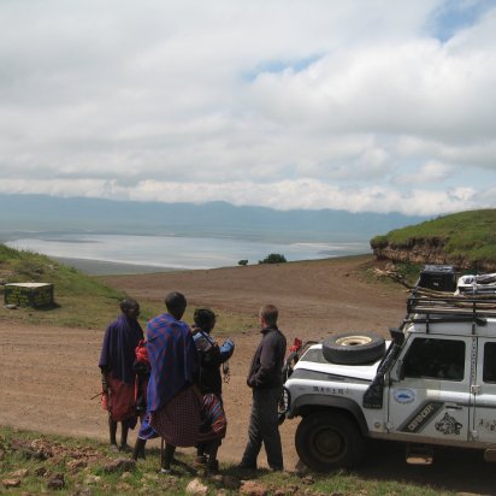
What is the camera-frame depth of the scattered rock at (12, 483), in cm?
642.6
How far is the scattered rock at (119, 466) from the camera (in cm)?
702.7
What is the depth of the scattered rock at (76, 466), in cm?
714.1
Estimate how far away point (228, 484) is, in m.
6.859
